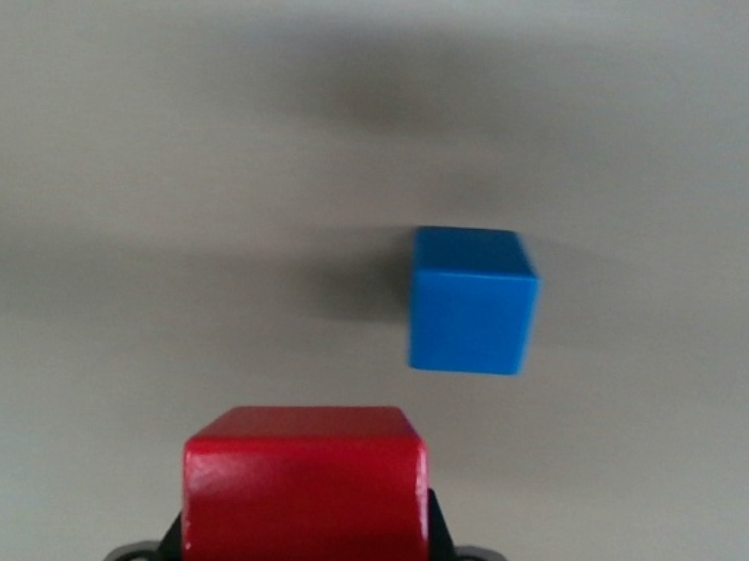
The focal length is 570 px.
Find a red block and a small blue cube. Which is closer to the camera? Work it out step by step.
Red block: at (305, 512), depth ≈ 12.0 cm
Small blue cube: at (474, 279), depth ≈ 22.7 cm
Comparison: 12.0 < 22.7
Closer: red block
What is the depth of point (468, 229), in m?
0.27
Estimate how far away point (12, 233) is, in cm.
29.0
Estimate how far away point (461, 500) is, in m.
0.35
